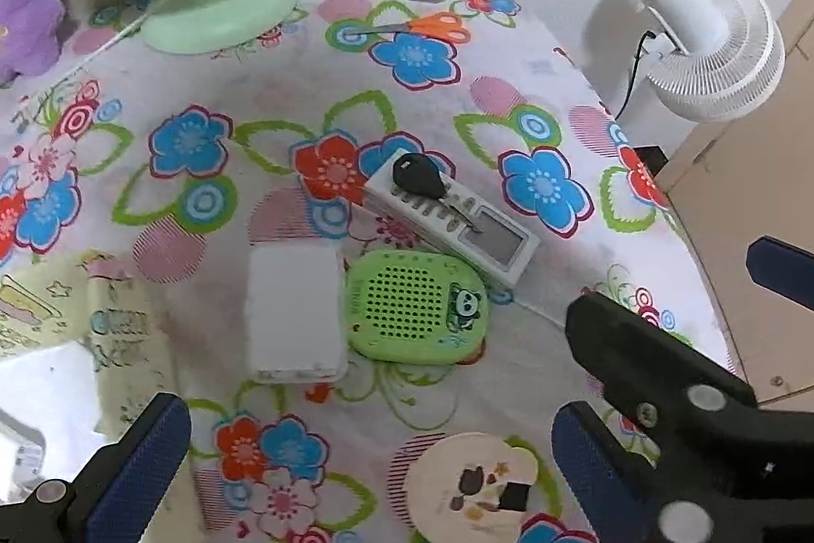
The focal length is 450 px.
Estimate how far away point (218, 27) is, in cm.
37.4
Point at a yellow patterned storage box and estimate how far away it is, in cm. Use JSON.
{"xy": [23, 346], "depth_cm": 22.4}
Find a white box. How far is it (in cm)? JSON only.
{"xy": [295, 313], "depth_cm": 25.0}
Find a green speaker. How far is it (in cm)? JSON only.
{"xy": [415, 306], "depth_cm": 28.1}
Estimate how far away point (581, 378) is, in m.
0.271
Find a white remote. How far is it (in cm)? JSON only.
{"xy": [458, 219], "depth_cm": 29.1}
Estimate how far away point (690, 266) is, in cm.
31.3
